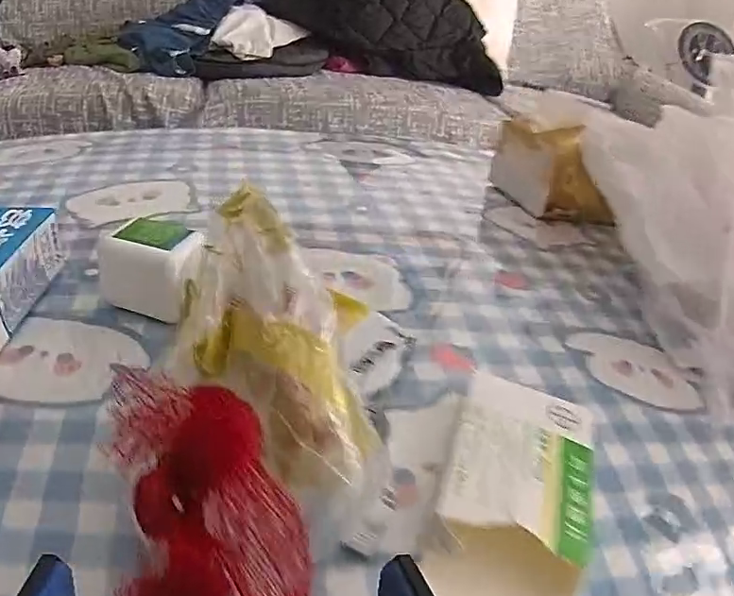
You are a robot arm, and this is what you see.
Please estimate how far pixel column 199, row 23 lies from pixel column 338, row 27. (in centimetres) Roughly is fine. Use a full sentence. Pixel column 338, row 27 lies at a distance from pixel column 199, row 23 of about 31 centimetres.
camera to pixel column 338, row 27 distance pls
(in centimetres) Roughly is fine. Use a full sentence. The image puts pixel column 338, row 27 at a depth of 126 centimetres.
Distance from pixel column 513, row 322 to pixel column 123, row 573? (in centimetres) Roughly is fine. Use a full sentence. Pixel column 513, row 322 lies at a distance from pixel column 123, row 573 of about 26 centimetres.
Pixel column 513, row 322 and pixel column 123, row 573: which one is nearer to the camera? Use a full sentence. Of pixel column 513, row 322 and pixel column 123, row 573, the camera is closer to pixel column 123, row 573.
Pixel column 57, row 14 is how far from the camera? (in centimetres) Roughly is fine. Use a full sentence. The distance from the camera to pixel column 57, row 14 is 134 centimetres.
